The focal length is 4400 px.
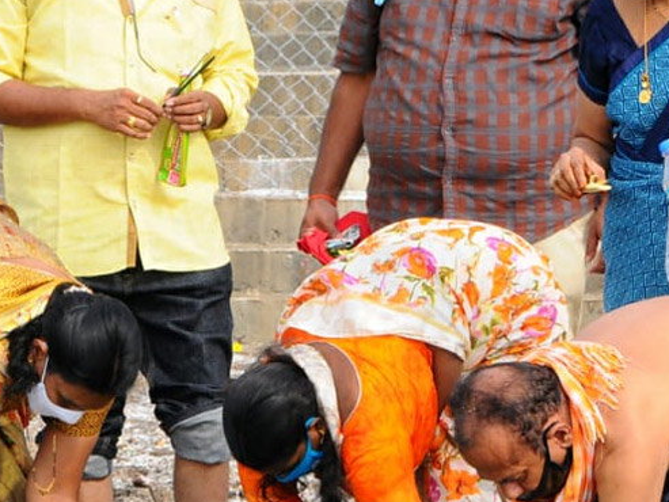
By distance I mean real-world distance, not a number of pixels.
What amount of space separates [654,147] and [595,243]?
1.69m

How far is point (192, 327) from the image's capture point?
11.5 metres

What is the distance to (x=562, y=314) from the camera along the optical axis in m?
9.72

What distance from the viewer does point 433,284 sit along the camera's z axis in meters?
9.58

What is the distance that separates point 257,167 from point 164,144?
8561 mm

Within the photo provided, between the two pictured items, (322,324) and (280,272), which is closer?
(322,324)

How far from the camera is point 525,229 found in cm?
1145

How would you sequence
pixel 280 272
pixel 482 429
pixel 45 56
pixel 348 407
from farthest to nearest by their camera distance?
pixel 280 272
pixel 45 56
pixel 348 407
pixel 482 429

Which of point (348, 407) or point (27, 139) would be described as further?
point (27, 139)

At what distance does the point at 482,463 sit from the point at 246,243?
39.5 ft

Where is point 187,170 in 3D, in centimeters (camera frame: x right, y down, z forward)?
(-38, -21, 1152)

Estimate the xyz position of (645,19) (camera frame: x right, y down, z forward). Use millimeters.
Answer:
(699, -521, 9901)

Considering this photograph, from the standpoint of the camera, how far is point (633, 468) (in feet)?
24.4

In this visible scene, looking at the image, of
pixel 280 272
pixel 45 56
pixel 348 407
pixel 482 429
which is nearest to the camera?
pixel 482 429

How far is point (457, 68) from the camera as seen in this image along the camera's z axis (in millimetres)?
11315

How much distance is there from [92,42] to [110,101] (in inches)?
13.1

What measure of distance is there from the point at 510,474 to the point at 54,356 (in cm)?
245

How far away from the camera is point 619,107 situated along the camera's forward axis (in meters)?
9.98

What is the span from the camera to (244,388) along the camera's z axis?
8768 millimetres

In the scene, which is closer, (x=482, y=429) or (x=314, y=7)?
(x=482, y=429)

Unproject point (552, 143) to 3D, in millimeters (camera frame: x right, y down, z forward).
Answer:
(566, -280, 11399)

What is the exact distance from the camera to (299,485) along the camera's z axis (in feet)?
32.3

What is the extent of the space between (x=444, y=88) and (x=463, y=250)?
1.68m
